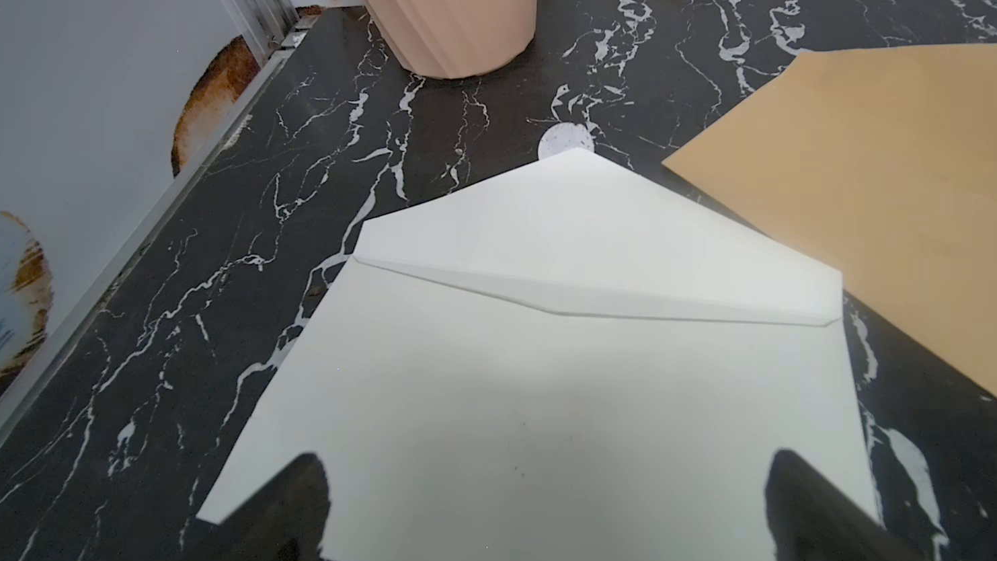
> Estimate the straight-line distance from the gripper tips to the white envelope seen at (565, 356). In millimeters, please. Tell me briefly.
83 mm from the fingertips.
> The brown envelope seen at (995, 185) sits on which side of the fingers, left or right? Tell me briefly.
right
> Determine if the end effector, advanced 300 mm along its pointing direction, would still be short of the brown envelope seen at (995, 185). True or false?
false
